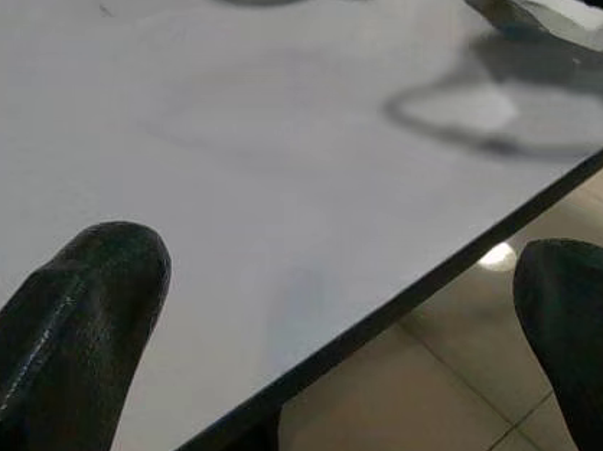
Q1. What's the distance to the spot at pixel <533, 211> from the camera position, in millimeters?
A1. It's 233 mm away.

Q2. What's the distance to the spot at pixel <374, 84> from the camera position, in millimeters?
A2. It's 285 mm away.

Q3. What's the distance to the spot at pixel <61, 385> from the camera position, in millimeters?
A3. It's 66 mm away.

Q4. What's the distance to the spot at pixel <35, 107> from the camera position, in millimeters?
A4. It's 272 mm away.

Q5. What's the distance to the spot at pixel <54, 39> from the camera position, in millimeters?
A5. It's 320 mm away.

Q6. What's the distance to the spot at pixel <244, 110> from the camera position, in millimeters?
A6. It's 269 mm away.

